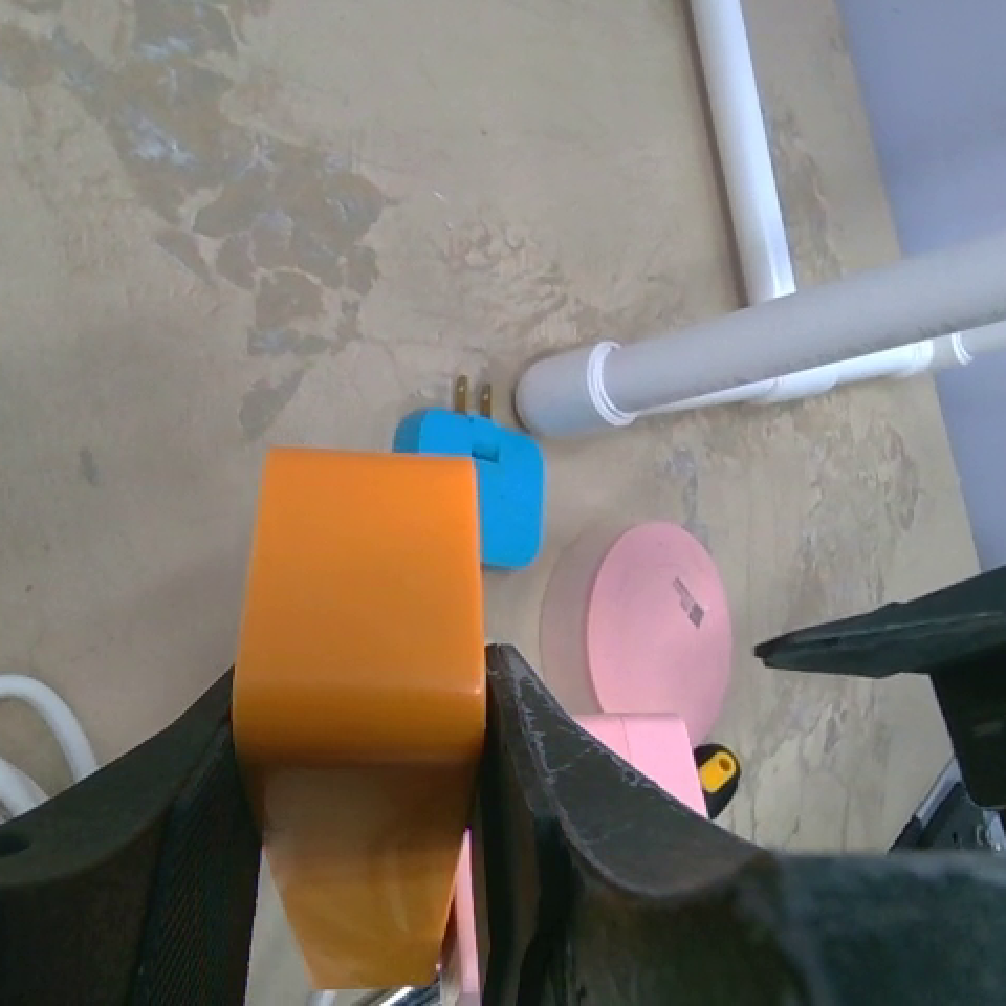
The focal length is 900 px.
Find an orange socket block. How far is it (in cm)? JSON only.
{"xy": [357, 713], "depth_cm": 10.8}
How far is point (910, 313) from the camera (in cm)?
25.8
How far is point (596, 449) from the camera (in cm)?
41.1
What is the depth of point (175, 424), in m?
0.280
